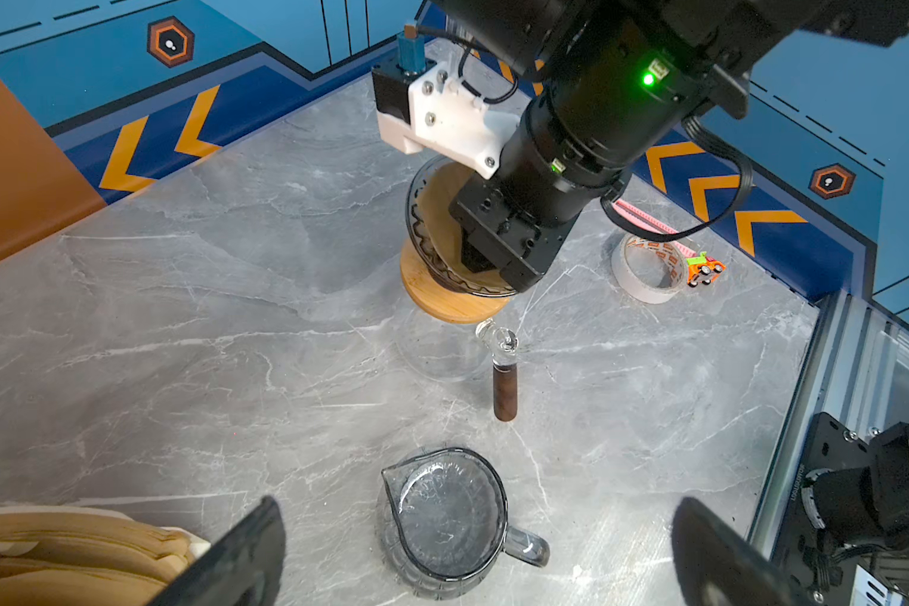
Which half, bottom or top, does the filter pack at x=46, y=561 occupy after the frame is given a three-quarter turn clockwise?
Bottom
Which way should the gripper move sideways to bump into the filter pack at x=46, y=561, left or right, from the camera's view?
Left
